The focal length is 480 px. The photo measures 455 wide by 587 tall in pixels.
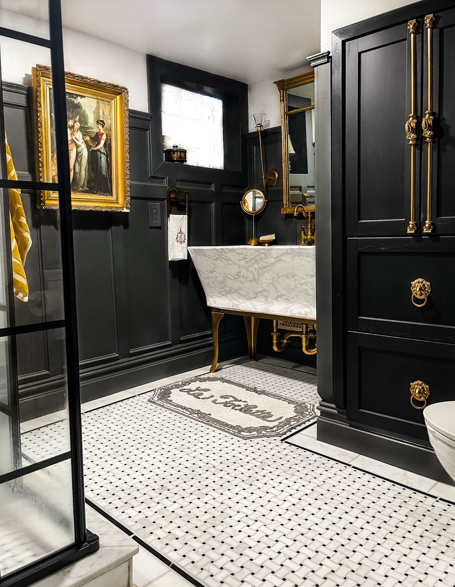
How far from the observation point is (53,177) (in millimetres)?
1221

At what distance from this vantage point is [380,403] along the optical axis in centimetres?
219

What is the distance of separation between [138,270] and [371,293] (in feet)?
6.00

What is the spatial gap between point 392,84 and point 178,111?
216cm

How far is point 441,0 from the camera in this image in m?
1.85

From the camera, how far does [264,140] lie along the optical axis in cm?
402

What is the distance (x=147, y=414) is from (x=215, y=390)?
0.57 metres

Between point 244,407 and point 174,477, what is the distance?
90 centimetres

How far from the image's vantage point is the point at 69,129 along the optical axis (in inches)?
119

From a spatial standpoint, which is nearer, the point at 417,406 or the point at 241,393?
the point at 417,406

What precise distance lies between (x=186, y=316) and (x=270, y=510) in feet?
6.91

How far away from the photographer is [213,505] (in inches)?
75.0

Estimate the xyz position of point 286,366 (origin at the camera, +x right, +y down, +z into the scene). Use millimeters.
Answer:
(481, 598, 3898)

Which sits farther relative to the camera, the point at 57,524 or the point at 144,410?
the point at 144,410

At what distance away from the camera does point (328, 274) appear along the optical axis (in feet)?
7.68

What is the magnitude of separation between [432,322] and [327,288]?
1.73ft

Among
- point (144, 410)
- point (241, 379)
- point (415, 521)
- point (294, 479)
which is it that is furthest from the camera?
point (241, 379)

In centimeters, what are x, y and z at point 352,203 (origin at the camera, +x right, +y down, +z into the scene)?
(57, -41, 219)

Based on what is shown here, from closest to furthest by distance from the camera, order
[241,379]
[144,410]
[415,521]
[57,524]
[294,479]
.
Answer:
[57,524] < [415,521] < [294,479] < [144,410] < [241,379]

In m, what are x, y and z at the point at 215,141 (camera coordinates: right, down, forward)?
(-0.10, -1.31, 4.11)

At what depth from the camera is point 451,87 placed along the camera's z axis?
187 centimetres

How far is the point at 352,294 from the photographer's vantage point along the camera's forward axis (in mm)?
2232

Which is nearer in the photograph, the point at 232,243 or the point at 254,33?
the point at 254,33
